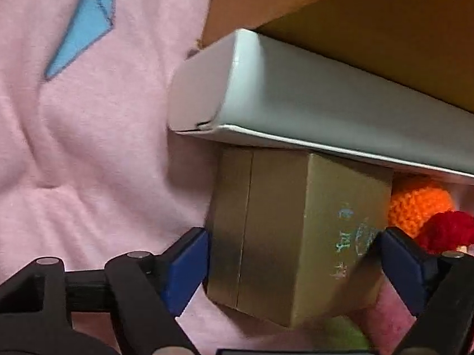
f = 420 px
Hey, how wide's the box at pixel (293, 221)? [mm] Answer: 59 millimetres
